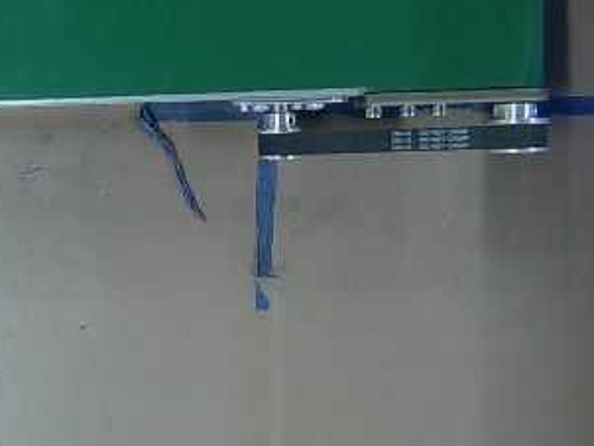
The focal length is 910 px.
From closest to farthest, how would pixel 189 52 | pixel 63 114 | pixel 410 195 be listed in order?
pixel 189 52, pixel 63 114, pixel 410 195

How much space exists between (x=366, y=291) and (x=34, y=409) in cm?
18.1

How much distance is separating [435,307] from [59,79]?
0.225 m

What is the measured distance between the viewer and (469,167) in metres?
0.476

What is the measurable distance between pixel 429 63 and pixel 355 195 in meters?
0.093

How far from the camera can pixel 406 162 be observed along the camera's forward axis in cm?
47.1

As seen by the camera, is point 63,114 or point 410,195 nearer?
point 63,114

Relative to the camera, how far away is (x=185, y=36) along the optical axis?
382 millimetres

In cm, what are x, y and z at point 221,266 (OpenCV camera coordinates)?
(-3.8, 2.2, 46.3)

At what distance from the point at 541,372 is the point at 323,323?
116mm

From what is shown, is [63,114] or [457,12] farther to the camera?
[63,114]

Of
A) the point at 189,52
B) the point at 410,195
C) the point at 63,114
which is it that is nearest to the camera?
the point at 189,52

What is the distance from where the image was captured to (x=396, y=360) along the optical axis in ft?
1.575

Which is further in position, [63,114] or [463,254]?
[463,254]

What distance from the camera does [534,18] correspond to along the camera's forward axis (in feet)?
1.326

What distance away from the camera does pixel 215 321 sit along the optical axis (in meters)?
0.465

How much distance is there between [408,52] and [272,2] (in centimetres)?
6.1

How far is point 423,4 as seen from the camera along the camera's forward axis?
0.397 m

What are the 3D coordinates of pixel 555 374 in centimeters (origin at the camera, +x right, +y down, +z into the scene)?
(13.2, 7.8, 49.2)

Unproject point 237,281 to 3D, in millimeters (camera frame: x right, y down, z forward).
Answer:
(-31, 30, 465)

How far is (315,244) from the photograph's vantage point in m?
0.469

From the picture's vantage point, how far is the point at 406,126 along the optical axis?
410 mm

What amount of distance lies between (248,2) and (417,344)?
0.655 feet
